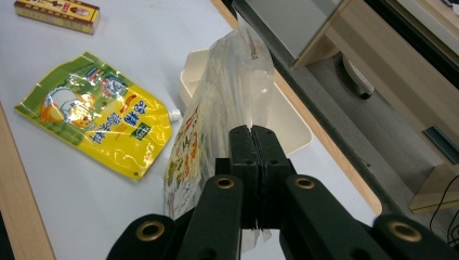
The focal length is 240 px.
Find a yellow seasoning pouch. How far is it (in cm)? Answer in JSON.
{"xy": [87, 104], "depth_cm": 35.9}
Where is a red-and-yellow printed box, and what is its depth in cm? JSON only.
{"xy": [74, 14], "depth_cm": 43.6}
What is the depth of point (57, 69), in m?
0.356
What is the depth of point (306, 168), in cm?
47.6
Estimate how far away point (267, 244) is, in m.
0.370
